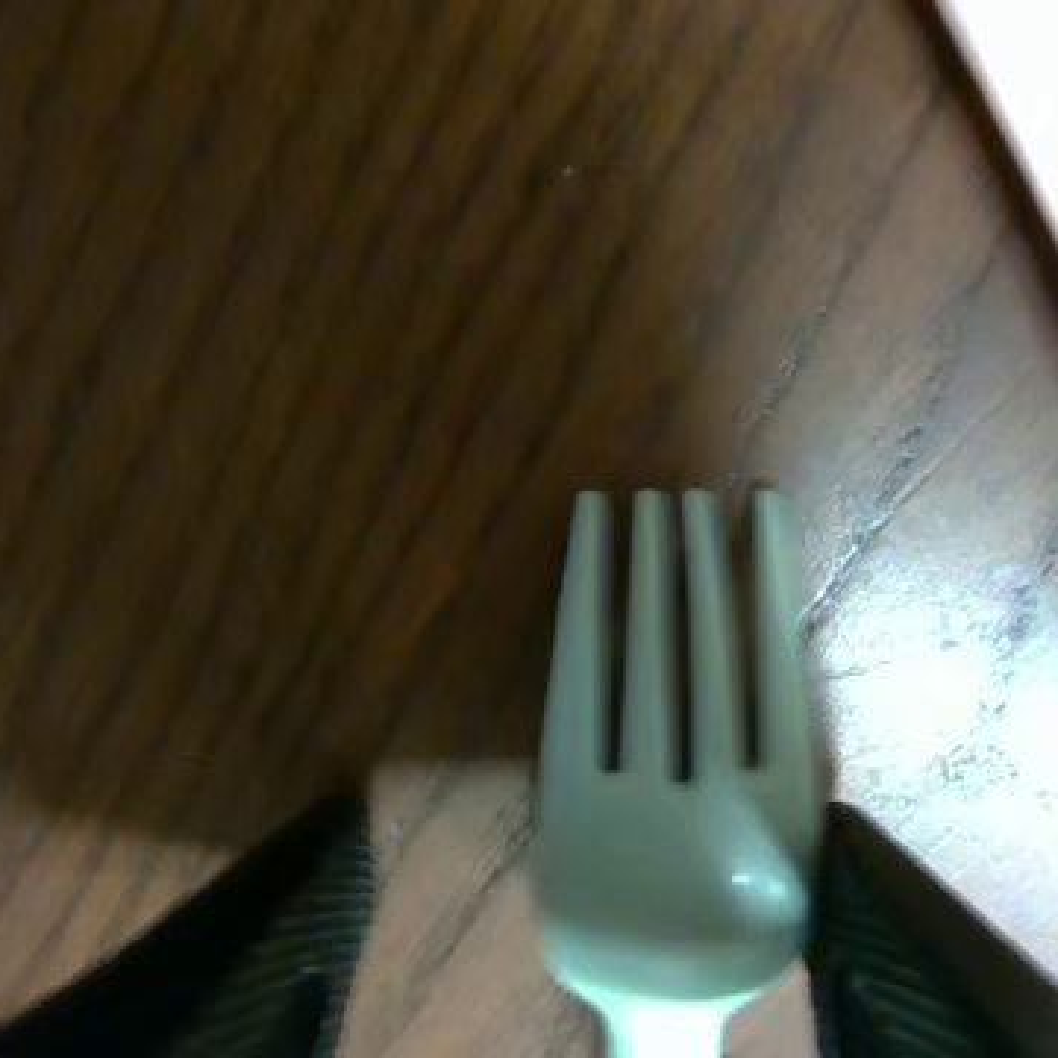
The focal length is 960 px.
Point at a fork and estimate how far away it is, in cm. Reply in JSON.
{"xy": [671, 853], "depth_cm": 8.1}
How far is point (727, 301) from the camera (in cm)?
7.7
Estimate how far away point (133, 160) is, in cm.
7.3
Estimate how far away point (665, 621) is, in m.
0.08
